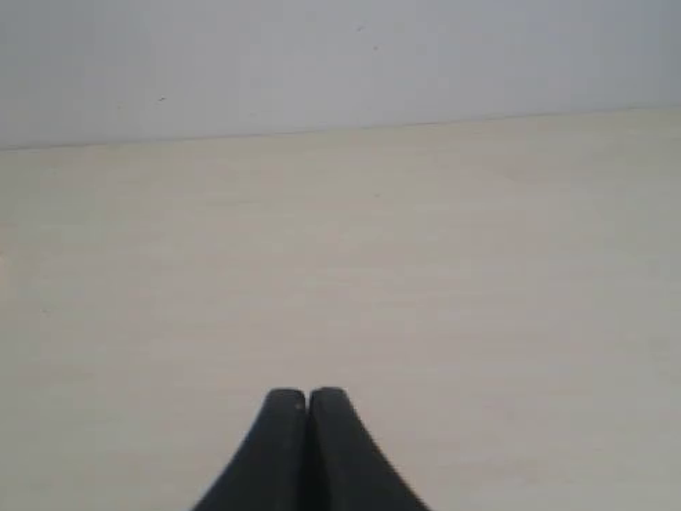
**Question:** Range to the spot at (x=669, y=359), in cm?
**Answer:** I'd say 40.0 cm.

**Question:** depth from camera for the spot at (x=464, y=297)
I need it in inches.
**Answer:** The camera is 17.7 in from the spot at (x=464, y=297).

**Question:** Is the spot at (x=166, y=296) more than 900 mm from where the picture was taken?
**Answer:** No.

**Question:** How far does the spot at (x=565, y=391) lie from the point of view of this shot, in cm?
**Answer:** Estimated at 38.0 cm.

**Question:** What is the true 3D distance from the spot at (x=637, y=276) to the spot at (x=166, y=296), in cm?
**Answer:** Approximately 31.4 cm.

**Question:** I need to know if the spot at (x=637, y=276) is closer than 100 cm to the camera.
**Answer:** Yes.

